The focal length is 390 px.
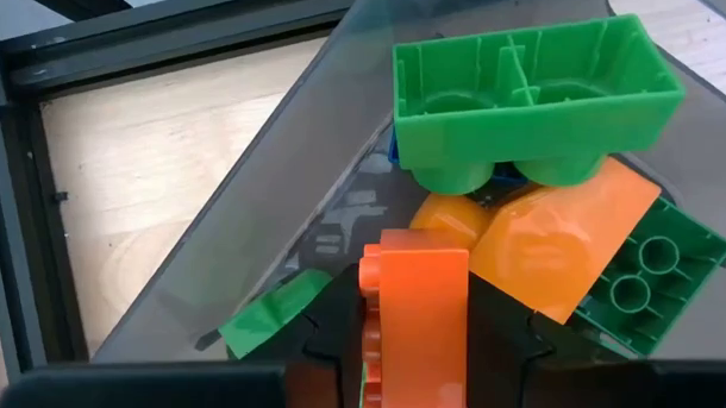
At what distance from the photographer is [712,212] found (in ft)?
0.48

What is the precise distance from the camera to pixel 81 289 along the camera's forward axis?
0.18 meters

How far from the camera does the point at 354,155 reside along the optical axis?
0.522ft

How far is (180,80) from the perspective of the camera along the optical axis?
0.554 ft

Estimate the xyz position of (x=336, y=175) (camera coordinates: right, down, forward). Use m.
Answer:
(-0.011, -0.012, 0.160)

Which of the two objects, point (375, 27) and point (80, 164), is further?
point (80, 164)

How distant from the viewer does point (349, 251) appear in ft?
0.53

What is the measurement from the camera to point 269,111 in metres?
0.17

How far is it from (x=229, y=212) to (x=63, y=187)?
0.08 m

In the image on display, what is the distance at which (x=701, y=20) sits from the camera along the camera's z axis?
0.14 m

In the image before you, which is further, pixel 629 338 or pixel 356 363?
pixel 629 338

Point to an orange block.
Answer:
(415, 303)

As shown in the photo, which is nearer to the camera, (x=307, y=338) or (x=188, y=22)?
(x=307, y=338)

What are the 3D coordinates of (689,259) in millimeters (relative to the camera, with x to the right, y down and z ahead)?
(110, 19, 128)

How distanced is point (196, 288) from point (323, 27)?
4.88 inches

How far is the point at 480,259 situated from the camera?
0.398ft

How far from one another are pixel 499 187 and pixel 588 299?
0.05 m

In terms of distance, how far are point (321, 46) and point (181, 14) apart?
54 mm
